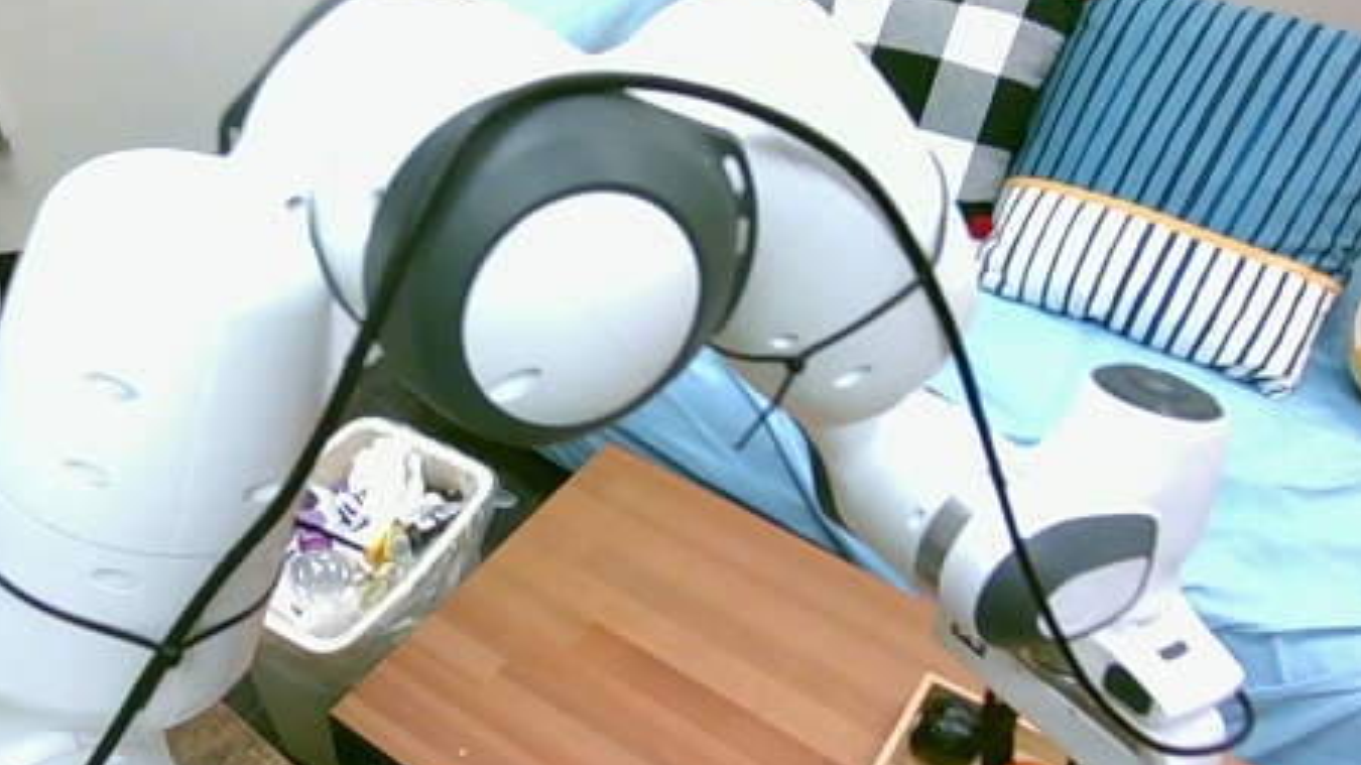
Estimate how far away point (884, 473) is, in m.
0.660
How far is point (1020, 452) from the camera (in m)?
0.626
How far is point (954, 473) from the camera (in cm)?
63.2
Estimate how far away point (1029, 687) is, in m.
0.766
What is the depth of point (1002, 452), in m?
0.635
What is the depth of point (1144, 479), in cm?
61.2
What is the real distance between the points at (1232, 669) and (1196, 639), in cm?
2.4
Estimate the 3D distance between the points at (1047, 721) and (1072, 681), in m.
0.038
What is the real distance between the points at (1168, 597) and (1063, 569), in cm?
12.9
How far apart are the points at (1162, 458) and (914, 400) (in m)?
0.127
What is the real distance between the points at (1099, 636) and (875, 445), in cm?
16.9
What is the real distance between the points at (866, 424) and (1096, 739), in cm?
25.0
